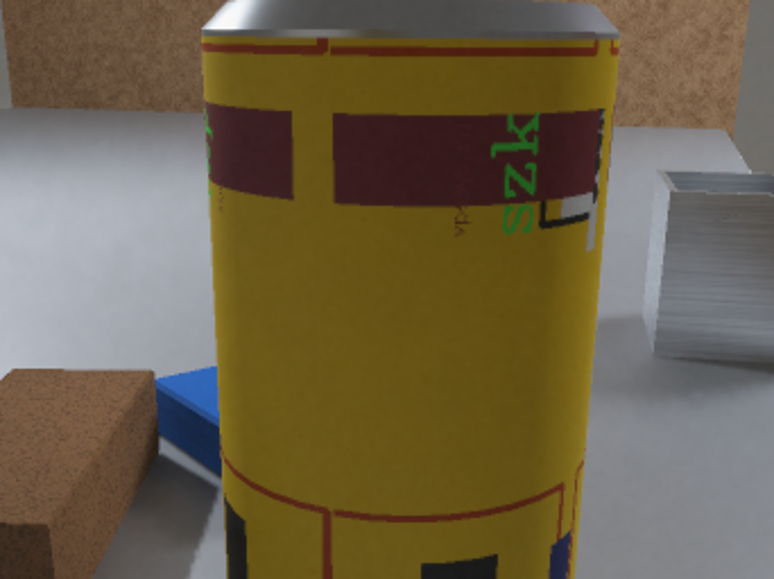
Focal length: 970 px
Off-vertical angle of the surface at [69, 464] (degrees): 89
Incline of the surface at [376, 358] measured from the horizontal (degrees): 90
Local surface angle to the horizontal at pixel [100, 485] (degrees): 90
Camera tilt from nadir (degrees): 76
